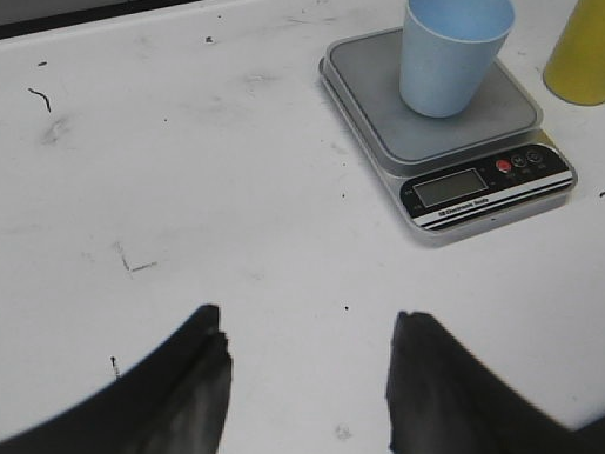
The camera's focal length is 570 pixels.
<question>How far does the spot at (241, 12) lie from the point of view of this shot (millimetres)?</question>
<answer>570</answer>
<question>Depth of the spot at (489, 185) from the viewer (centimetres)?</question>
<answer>43.1</answer>
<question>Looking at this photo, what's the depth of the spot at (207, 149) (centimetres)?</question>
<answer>46.7</answer>
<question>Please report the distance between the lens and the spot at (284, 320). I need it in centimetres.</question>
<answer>38.6</answer>
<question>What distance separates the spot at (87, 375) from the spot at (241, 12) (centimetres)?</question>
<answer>37.4</answer>
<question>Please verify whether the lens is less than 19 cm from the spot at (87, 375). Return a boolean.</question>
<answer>false</answer>
